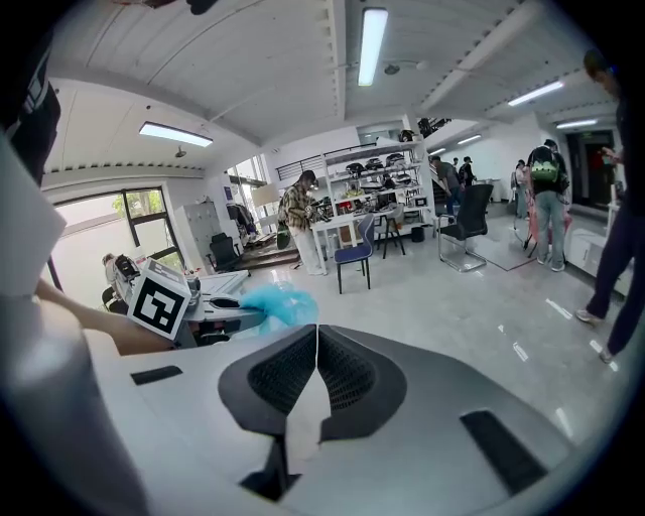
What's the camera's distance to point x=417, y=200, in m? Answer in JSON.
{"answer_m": 2.66}
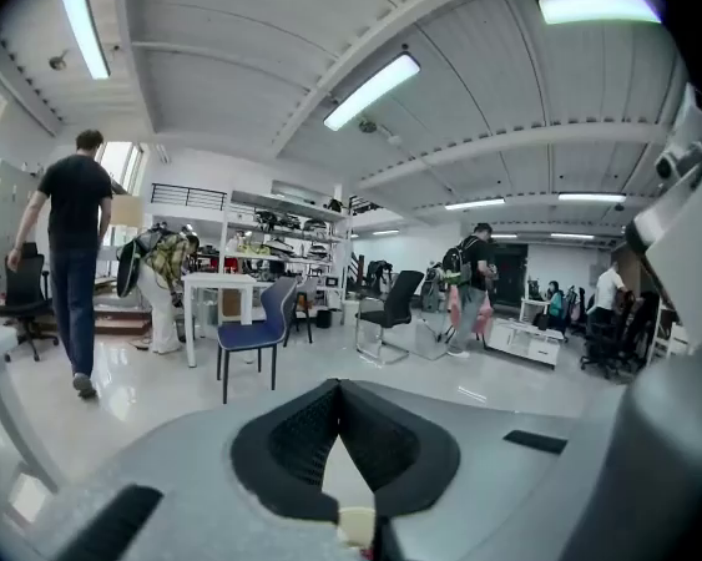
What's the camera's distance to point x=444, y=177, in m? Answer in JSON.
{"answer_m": 3.27}
